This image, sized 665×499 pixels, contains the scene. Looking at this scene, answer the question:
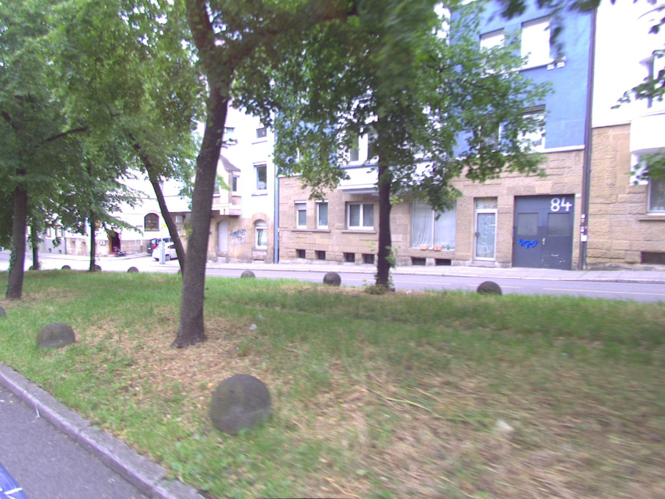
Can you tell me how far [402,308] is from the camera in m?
6.82

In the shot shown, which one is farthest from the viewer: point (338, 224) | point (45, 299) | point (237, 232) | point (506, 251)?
point (237, 232)

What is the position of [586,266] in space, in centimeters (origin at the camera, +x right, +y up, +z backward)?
(916, -60, -1557)

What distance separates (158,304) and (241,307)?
199 centimetres

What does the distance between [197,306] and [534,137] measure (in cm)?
642

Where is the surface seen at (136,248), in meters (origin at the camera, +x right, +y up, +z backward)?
(-20.34, 0.06, -41.76)

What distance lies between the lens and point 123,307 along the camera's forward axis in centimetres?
829

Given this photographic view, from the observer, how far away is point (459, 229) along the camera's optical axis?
60.2 feet

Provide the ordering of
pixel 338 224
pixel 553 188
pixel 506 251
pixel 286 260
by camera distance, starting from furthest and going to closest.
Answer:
1. pixel 286 260
2. pixel 338 224
3. pixel 506 251
4. pixel 553 188

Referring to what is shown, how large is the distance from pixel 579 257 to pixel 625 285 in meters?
4.31

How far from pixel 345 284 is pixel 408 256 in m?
9.47

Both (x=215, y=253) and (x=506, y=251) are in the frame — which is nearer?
(x=506, y=251)

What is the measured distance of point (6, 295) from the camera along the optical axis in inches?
453

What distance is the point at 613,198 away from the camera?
49.1ft

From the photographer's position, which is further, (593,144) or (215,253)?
(215,253)

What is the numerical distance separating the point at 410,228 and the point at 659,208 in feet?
29.7

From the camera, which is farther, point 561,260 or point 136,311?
point 561,260

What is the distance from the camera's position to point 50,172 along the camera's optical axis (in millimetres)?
9391

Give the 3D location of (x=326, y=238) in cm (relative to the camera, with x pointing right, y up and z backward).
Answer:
(-34, 59, -2297)

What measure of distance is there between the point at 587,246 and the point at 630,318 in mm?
11729

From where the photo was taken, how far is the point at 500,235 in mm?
17351

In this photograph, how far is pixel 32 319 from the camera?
7.35 m

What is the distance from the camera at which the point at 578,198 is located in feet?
51.2
